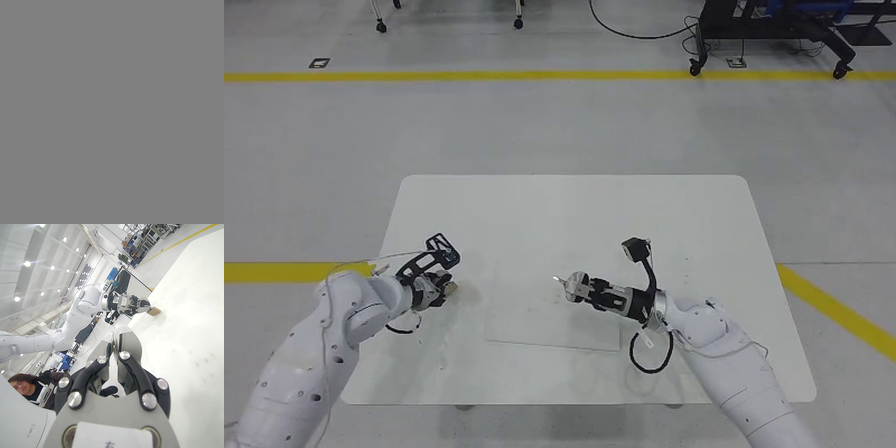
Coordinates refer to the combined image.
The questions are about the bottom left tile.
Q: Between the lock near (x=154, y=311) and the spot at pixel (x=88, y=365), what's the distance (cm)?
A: approx. 37.2 cm
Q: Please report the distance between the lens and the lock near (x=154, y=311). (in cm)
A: approx. 38.5 cm
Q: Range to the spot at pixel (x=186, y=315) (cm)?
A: approx. 26.6 cm
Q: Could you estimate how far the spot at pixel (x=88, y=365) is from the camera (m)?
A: approx. 0.083 m
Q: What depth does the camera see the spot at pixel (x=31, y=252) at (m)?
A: approx. 2.810 m
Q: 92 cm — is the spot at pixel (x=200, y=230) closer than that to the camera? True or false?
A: false
